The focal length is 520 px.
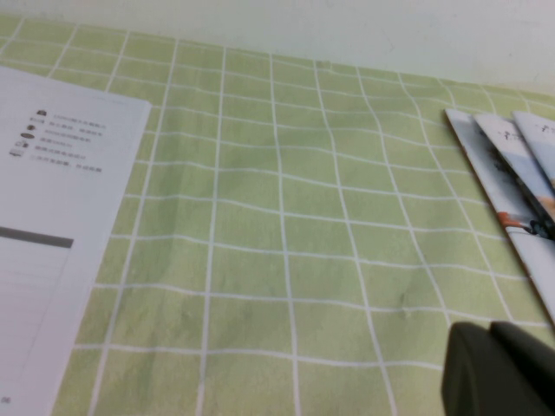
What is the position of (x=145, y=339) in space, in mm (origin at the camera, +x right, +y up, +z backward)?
(-67, -62, -274)

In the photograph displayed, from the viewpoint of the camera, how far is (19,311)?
0.270 meters

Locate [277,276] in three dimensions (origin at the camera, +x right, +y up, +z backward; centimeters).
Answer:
(0.1, -3.6, -32.8)

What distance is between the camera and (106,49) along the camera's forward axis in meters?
0.491

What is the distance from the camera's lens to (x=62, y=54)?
46.6cm

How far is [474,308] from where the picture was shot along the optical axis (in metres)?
0.348

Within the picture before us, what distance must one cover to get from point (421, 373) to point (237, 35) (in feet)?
1.334

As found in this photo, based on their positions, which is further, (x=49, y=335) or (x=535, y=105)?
(x=535, y=105)

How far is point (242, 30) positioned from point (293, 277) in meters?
0.335

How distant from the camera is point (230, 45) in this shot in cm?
57.0

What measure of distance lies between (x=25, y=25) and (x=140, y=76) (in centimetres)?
12.3

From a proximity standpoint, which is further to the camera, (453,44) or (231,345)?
(453,44)

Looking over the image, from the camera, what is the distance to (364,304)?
0.328 metres

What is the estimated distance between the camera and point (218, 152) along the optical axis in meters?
0.412

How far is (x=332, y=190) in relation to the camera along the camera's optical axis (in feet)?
1.348

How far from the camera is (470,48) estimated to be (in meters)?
0.623

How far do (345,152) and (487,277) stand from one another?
6.12 inches

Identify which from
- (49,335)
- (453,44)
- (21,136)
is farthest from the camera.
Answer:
(453,44)

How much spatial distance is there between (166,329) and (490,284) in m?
0.227

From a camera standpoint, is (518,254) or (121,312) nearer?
(121,312)

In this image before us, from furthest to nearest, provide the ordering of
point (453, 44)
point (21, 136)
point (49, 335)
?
point (453, 44)
point (21, 136)
point (49, 335)

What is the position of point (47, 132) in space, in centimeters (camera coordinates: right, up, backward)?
(-16.4, 6.3, -38.1)

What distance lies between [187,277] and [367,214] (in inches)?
6.10
